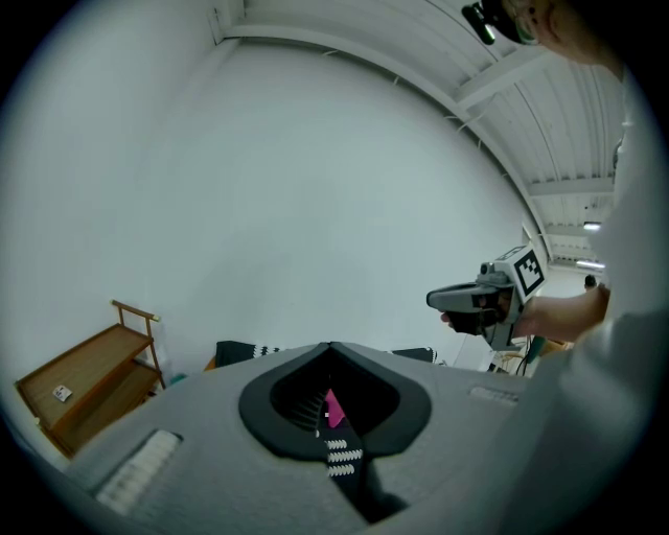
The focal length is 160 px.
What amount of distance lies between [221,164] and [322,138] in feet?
1.833

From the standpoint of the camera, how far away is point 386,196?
2.927 ft

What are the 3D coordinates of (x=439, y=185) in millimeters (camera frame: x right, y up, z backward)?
(822, 629, -1013)

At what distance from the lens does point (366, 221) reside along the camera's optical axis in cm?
86.9

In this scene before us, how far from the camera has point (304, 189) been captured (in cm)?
75.3

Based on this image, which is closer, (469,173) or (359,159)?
(359,159)

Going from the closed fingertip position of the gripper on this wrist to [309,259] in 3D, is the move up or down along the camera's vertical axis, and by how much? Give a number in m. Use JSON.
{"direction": "up", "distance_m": 0.087}

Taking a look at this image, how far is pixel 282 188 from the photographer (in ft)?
2.361

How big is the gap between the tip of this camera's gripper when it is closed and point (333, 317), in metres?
0.792

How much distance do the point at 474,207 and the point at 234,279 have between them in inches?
78.10

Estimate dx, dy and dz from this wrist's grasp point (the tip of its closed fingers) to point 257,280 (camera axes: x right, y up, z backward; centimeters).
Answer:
(-38.0, -1.7, -61.9)

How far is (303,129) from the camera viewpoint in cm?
70.7

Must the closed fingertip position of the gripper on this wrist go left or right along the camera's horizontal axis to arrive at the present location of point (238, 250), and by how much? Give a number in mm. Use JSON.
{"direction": "left", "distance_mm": 461}

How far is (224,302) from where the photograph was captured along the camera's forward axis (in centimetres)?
68.4

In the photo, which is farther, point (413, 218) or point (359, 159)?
point (413, 218)

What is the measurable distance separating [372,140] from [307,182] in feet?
1.752

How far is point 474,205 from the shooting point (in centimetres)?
116.2

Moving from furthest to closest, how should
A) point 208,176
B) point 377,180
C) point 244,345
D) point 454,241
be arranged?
point 454,241
point 377,180
point 244,345
point 208,176

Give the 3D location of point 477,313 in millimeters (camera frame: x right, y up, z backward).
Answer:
(222, -74, -189)

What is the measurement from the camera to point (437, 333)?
1.159 m

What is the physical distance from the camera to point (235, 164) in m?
0.632

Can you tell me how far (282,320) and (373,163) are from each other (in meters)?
1.047

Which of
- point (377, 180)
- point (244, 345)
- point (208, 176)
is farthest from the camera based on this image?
point (377, 180)

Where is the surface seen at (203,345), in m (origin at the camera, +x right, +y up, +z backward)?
(-0.702, -0.428, -0.656)

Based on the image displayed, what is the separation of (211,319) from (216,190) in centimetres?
64.3

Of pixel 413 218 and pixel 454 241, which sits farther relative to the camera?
pixel 454 241

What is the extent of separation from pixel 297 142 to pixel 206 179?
505mm
